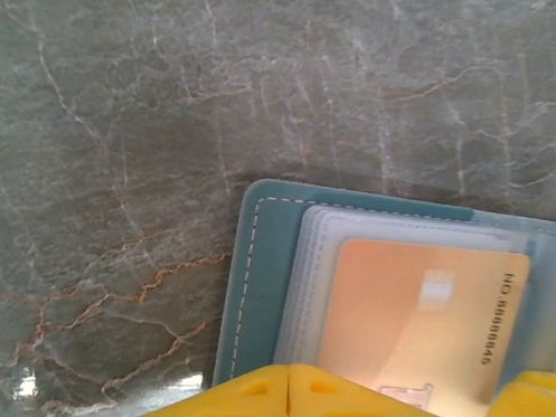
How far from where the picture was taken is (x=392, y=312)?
9.9 cm

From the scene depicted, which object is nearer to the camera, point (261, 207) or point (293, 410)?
point (293, 410)

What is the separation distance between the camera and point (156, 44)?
0.083 m

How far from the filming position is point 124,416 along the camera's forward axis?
0.096 m

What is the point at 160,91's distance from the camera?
0.278ft

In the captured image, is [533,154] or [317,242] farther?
[533,154]

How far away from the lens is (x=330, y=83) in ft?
0.310

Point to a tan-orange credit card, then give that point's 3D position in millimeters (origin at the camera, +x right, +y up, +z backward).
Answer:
(422, 312), at (34, -24, -101)

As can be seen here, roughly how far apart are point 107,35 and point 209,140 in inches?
1.03

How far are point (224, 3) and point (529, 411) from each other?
0.111 m

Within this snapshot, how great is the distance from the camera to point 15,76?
0.077m

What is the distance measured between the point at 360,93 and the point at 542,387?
8.4 centimetres

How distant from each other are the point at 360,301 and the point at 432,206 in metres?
0.031

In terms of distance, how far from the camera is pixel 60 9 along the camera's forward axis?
7.7cm

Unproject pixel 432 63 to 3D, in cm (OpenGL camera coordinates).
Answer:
(3.5, 3.3, -10.1)

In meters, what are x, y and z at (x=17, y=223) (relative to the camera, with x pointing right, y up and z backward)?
(-0.049, -0.003, -0.082)

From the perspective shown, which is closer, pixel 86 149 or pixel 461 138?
pixel 86 149

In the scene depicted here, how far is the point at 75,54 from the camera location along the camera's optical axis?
79mm
